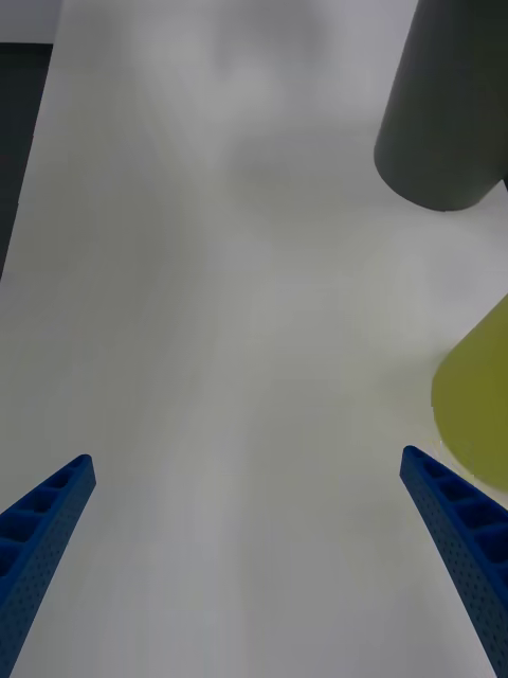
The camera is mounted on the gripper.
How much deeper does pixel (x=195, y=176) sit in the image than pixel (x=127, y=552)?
17.6 centimetres
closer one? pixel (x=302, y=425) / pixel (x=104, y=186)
pixel (x=302, y=425)
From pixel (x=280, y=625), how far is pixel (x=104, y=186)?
48.4 centimetres
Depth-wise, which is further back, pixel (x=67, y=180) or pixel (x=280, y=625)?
pixel (x=67, y=180)
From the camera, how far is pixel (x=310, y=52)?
63.8 centimetres
